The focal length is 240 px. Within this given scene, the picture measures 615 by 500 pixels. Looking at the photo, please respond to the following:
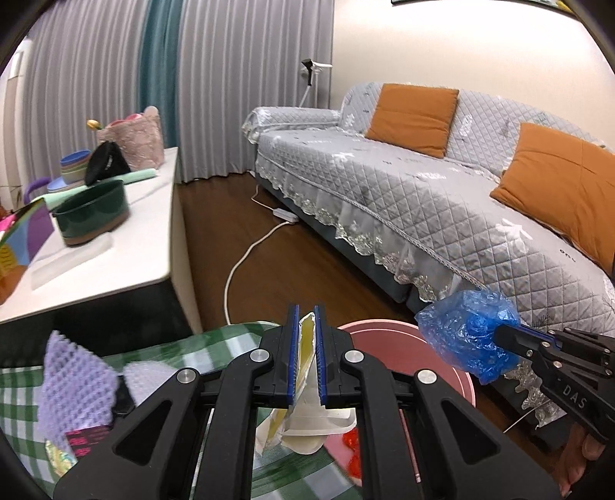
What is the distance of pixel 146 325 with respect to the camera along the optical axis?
213 millimetres

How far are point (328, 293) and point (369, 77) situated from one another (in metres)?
1.658

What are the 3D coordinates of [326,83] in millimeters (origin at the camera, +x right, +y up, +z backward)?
(184, 1597, -1844)

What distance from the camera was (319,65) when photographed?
153.3cm

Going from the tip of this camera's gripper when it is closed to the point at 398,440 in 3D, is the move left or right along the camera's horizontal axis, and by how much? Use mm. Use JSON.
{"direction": "right", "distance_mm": 22}

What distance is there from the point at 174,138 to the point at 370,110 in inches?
60.01

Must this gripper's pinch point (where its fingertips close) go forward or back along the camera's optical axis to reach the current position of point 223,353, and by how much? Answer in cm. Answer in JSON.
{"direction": "forward", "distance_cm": 11.2}

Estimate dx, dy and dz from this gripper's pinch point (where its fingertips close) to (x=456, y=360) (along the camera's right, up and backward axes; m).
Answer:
(0.125, -0.058, -0.024)

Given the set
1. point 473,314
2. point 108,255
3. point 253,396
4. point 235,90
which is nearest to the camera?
point 253,396

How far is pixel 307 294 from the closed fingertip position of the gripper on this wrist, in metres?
0.663

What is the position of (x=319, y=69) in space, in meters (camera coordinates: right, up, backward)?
(0.106, 1.554, -1.587)

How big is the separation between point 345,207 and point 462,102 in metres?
0.899

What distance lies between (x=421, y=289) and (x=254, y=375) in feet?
1.956

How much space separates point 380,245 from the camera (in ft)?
2.174

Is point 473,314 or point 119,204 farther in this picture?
point 119,204

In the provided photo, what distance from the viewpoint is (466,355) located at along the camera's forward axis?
0.481ft

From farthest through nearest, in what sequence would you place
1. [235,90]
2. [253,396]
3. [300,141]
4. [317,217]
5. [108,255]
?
[235,90], [300,141], [317,217], [108,255], [253,396]

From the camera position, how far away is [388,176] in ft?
1.931

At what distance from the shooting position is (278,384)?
0.067 meters

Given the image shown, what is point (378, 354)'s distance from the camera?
358mm

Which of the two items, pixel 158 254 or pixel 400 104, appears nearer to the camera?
pixel 158 254

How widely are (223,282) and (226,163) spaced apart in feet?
4.850

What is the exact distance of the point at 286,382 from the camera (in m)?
0.068

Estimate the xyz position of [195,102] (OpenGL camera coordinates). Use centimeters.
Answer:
(-90.9, 120.2, -148.5)

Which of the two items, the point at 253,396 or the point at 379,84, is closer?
the point at 253,396

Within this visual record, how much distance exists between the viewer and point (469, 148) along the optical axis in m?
0.857

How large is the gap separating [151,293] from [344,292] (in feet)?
2.193
